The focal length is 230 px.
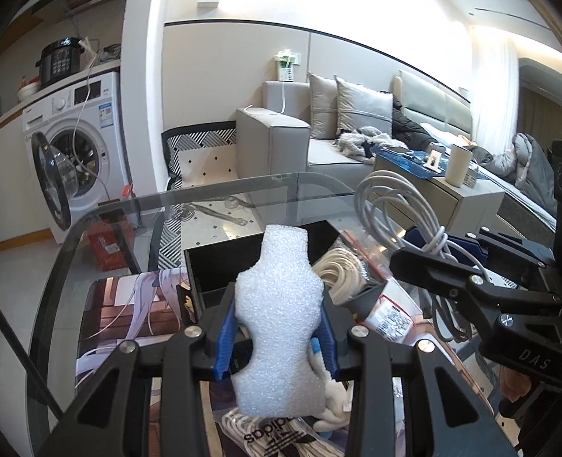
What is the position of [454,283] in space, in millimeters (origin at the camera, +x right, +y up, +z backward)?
(82, -26, -82)

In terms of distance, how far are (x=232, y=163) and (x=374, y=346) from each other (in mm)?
1705

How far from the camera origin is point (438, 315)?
10.3 cm

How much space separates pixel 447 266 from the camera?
0.089 m

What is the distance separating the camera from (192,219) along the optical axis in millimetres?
437

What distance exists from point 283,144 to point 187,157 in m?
0.906

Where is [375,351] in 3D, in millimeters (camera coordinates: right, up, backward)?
(33, -43, -66)

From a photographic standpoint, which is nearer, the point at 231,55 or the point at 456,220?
the point at 456,220

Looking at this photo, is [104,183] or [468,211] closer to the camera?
[468,211]

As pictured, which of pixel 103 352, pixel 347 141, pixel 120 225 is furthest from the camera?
pixel 347 141

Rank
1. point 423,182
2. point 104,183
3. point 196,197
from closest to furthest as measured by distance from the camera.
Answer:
point 196,197, point 423,182, point 104,183

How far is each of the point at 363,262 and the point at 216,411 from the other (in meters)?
0.203

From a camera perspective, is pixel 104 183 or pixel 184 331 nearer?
pixel 184 331

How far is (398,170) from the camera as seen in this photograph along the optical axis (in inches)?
29.37

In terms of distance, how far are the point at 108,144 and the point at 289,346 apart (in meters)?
1.132

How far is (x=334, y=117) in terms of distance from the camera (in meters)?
1.340

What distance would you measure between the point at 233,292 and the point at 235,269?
16.6 centimetres

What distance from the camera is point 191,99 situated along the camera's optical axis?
1.265 metres

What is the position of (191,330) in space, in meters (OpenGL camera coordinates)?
(-0.035, -0.040, -0.076)

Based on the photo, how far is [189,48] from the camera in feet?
3.402

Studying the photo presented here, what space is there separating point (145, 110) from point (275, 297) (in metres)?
1.085

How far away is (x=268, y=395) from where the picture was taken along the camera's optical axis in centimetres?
7.1

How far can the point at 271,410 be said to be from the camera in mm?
68
